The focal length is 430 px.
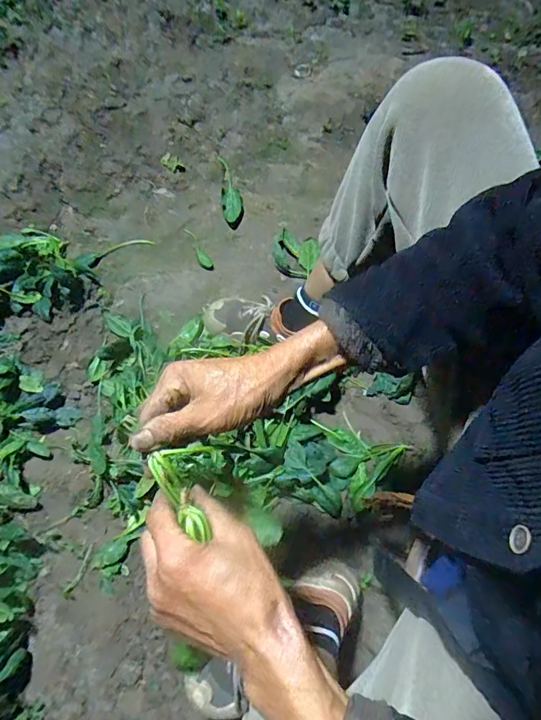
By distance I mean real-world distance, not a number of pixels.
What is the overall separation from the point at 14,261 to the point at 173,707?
2.525 ft

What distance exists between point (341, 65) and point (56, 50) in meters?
0.799

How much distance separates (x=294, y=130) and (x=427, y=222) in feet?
2.390

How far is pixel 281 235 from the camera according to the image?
871 millimetres

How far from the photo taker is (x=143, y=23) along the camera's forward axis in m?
1.228

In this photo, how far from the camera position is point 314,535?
65.1cm

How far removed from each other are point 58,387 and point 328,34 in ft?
3.846

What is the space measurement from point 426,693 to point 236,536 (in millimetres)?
185

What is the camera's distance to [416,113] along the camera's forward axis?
15.67 inches

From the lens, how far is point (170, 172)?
3.209ft

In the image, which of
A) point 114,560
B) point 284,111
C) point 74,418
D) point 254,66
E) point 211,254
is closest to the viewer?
point 114,560

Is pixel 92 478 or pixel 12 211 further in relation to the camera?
pixel 12 211

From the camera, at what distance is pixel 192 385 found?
1.071 ft

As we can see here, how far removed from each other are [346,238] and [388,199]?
0.338ft

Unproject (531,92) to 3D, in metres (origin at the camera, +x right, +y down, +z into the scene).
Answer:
(0.670, -0.689, 1.114)

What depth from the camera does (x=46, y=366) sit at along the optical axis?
764mm

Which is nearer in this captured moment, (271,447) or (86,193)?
(271,447)

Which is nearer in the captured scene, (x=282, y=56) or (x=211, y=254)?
(x=211, y=254)

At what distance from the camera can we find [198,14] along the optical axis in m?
1.244

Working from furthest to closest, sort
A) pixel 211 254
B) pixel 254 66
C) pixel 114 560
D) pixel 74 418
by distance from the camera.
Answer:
pixel 254 66, pixel 211 254, pixel 74 418, pixel 114 560

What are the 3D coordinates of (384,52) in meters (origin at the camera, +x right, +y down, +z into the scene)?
(0.303, -0.817, 1.149)

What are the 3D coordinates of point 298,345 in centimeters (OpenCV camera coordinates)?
(2.2, -1.1, 33.5)

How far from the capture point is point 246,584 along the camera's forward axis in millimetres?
273
